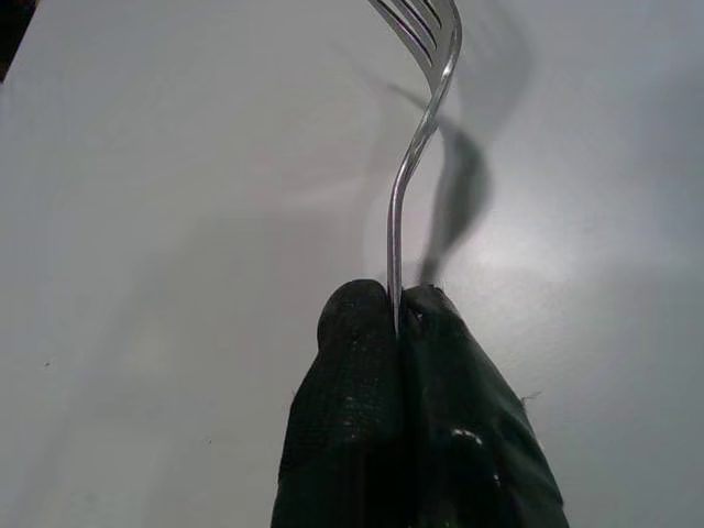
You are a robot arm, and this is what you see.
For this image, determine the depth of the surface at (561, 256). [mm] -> Roughly 102mm.
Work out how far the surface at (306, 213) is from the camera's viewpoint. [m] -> It's about 0.136m away.
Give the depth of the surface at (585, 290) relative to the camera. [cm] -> Depth: 9.8cm.
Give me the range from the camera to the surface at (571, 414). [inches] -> I'd say 3.5in.
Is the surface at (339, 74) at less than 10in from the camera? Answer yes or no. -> yes
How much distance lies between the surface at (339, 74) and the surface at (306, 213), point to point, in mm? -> It's about 52mm.
